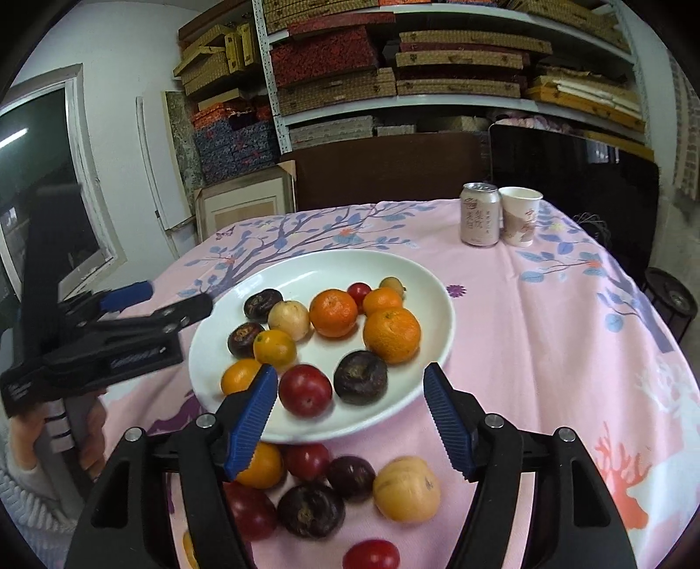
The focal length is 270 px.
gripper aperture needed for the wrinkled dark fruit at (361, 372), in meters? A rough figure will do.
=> Approx. 0.04m
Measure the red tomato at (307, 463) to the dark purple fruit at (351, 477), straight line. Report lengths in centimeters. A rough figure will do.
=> Approx. 3cm
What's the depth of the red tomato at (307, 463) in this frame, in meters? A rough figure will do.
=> Approx. 0.14m
